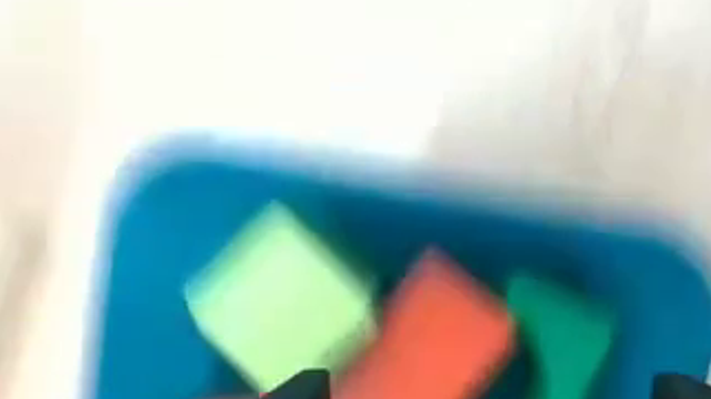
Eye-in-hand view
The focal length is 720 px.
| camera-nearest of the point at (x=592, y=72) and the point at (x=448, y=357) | The point at (x=448, y=357). |
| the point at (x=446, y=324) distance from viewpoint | 15.9 cm. |
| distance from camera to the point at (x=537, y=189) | 20.7 cm. |
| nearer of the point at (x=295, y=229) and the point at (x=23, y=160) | The point at (x=295, y=229). |
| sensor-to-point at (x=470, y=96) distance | 20.8 cm. |
